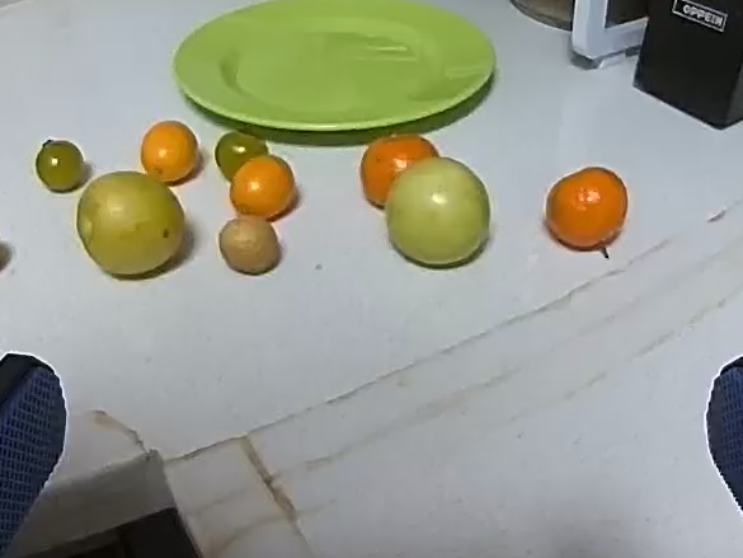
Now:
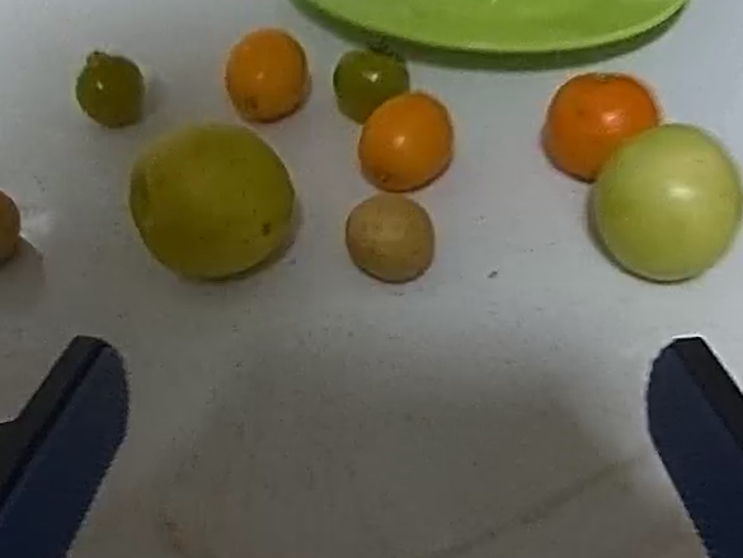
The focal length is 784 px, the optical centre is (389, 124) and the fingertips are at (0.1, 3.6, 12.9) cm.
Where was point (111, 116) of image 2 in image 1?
[61, 182]
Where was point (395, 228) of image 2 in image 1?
[248, 233]
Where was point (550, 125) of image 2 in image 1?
[362, 172]
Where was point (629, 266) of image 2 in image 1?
[413, 257]
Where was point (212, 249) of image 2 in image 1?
[129, 247]
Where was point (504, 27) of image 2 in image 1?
[343, 112]
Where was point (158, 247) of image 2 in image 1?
[94, 250]
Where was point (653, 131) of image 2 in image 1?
[420, 163]
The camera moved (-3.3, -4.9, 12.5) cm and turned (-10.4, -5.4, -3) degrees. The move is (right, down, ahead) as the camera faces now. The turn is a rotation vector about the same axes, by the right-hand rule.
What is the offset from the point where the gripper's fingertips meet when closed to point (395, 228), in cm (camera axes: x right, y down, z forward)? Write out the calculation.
Same point in image 1: (248, 233)
Lens distortion: small
Without the rotation = (248, 233) rotated by (10.4, 5.4, 3) degrees = (322, 84)
Parallax in y = 84 - 228 = -144 px
Pixels from centre = 84 - 124 = -40 px
Depth = (focal length · move down - pixels from centre · move ahead) / parallax = (784 · (-4.9) - (-40) · 12.5) / (-144) = (-3841.6 - (-500)) / (-144) = -3341.6 / (-144) = 23.2 cm
Right of the camera = (x - centre x) · depth / focal length = (395 - 389) · 23.2 / 784 = 0.2 cm
Down from the camera = (y - centre y) · depth / focal length = (228 - 124) · 23.2 / 784 = 3.1 cm
From the fingertips = (right, down, depth) - fingertips = (0.2, 3.1, 23.2) - (0.1, 3.6, 12.9) = (0.1, -0.5, 10.3) cm
Between the fingers? no
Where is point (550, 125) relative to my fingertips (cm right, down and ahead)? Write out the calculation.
Same point in image 1: (362, 172)
Lens distortion: small
Without the rotation = (362, 172) rotated by (10.4, 5.4, 3) degrees = (437, 30)
Parallax in x = 437 - 550 = -113 px
Pixels from centre = 437 - 389 = 48 px
Depth = (focal length · move right - pixels from centre · move ahead) / parallax = (784 · (-3.3) - 48 · 12.5) / (-113) = (-2587.2 - 600) / (-113) = -3187.2 / (-113) = 28.2 cm
Right of the camera = (x - centre x) · depth / focal length = (550 - 389) · 28.2 / 784 = 5.8 cm
Down from the camera = (y - centre y) · depth / focal length = (125 - 124) · 28.2 / 784 = 0.0 cm
From the fingertips = (right, down, depth) - fingertips = (5.8, 0.0, 28.2) - (0.1, 3.6, 12.9) = (5.7, -3.6, 15.3) cm
Between the fingers? no
